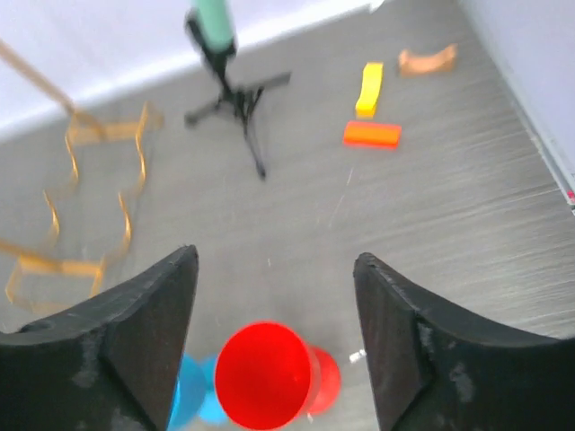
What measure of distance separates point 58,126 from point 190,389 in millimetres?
628

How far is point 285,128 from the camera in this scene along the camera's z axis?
604 millimetres

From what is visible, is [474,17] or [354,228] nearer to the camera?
[354,228]

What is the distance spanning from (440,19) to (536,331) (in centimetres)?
47.8

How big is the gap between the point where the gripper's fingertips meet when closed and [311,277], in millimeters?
359

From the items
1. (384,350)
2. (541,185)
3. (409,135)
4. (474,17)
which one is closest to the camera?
(384,350)

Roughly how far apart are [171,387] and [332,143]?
1.613 feet

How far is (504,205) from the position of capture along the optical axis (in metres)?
0.476

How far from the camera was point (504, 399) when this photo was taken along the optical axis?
56 mm

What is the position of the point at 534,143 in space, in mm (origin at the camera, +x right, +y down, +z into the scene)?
(315, -92, 497)

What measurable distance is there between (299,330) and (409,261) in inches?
6.28

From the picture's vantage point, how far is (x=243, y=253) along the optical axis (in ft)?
1.766

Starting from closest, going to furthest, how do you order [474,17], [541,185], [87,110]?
[541,185], [474,17], [87,110]

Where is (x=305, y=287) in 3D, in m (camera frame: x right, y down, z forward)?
(0.022, 0.093, 0.498)

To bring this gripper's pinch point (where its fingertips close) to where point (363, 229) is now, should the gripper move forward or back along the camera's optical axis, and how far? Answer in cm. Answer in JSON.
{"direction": "forward", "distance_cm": 35.9}

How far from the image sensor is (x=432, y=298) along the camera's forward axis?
3.82 inches

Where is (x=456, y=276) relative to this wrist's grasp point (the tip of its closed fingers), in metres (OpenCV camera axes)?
(0.204, 0.054, 0.308)

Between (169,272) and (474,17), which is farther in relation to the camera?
(474,17)

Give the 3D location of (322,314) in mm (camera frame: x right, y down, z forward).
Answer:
(42, 122, 479)

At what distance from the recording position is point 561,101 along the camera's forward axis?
1.563ft

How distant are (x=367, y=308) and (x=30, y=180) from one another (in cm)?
77.1

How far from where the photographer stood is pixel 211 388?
15.67 inches

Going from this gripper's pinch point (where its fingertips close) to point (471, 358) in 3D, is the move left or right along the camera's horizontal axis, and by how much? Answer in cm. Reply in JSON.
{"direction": "right", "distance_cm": 3.4}

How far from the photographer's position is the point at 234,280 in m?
0.525

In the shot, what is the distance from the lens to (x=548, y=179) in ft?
1.560

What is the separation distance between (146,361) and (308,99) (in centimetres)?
56.9

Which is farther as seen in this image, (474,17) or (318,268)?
(474,17)
